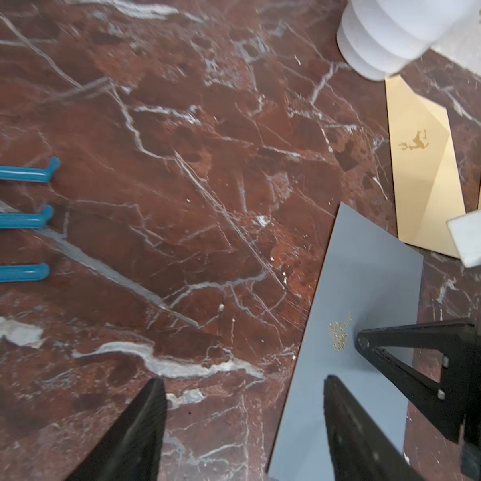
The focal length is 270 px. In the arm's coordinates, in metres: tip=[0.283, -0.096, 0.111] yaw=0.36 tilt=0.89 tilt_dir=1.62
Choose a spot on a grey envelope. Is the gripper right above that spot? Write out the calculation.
Grey envelope: pixel (368, 286)
Spot straight below the gripper: (192, 371)
Gap right in the image ≈ 0.161 m
Gap up in the image ≈ 0.064 m
Image right, in the arm's axes = (cos(yaw), sin(yaw)) = (cos(0.36), sin(0.36)) = (0.936, 0.352)
Image up, in the arm's axes = (-sin(yaw), cos(yaw)) = (-0.352, 0.936)
Move = gap right * image right + gap up * image up = 0.161 * (0.936, 0.352) + 0.064 * (-0.352, 0.936) = (0.128, 0.117) m
Target = tip + move = (0.283, -0.096) + (0.128, 0.117) = (0.411, 0.021) m
Distance to move = sqrt(0.128^2 + 0.117^2) = 0.173 m
Lined up (within 0.02 m)? 0.173 >= 0.02, so no
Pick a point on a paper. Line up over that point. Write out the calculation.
Paper: pixel (425, 171)
Spot straight below the gripper: (192, 371)
Gap right in the image ≈ 0.271 m
Gap up in the image ≈ 0.206 m
Image right, in the arm's axes = (cos(yaw), sin(yaw)) = (cos(0.36), sin(0.36)) = (0.936, 0.352)
Image up, in the arm's axes = (-sin(yaw), cos(yaw)) = (-0.352, 0.936)
Move = gap right * image right + gap up * image up = 0.271 * (0.936, 0.352) + 0.206 * (-0.352, 0.936) = (0.181, 0.288) m
Target = tip + move = (0.283, -0.096) + (0.181, 0.288) = (0.464, 0.192) m
Distance to move = sqrt(0.181^2 + 0.288^2) = 0.340 m
Lined up before moving (within 0.02 m)? 0.340 >= 0.02, so no
